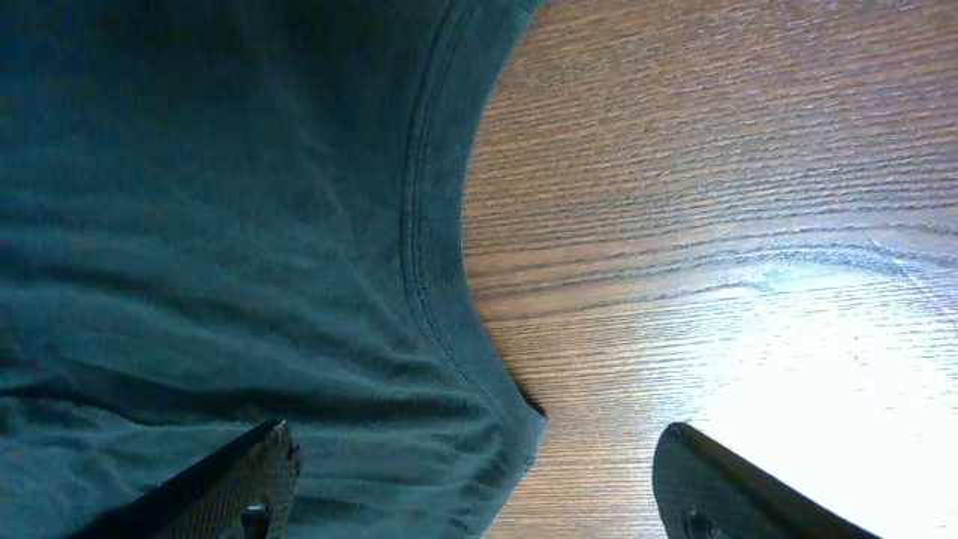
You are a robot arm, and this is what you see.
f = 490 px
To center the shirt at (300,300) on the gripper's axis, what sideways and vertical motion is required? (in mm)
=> 76 millimetres to the left, 29 millimetres down
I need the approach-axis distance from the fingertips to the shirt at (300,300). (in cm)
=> about 11.3 centimetres
